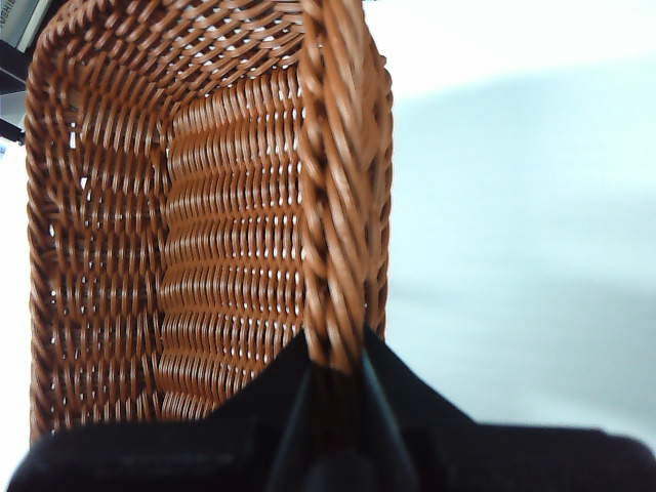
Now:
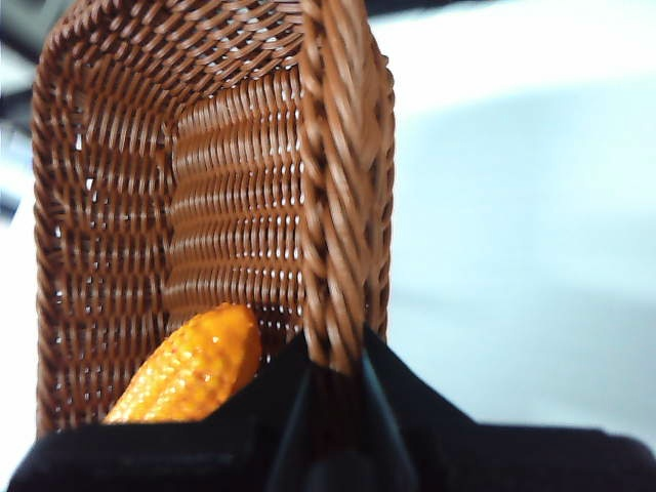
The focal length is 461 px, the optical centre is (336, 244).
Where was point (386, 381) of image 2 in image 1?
on the gripper
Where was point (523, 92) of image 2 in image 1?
[484, 70]
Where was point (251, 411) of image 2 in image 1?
on the gripper
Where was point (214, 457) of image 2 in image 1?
on the gripper
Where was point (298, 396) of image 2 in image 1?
on the gripper
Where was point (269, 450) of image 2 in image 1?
on the gripper
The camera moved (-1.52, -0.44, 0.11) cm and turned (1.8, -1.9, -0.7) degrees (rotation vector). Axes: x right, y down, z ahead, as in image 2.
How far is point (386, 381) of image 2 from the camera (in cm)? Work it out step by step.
Match in image 1: it moves with the camera, so can't triangulate
Depth by eye ≈ 9.4 cm
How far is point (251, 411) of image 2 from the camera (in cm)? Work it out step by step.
Match in image 1: it moves with the camera, so can't triangulate
Depth by eye ≈ 8.3 cm
